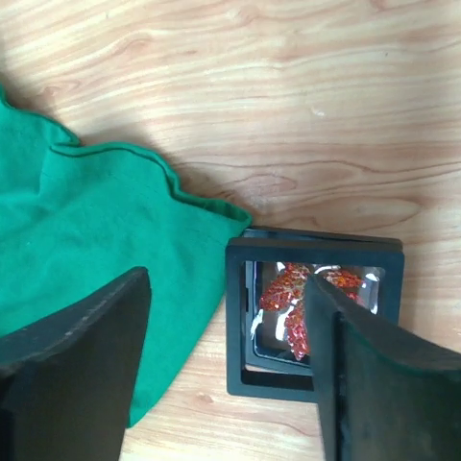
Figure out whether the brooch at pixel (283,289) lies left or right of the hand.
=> right
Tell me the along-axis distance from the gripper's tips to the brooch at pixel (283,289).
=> 1.4 cm
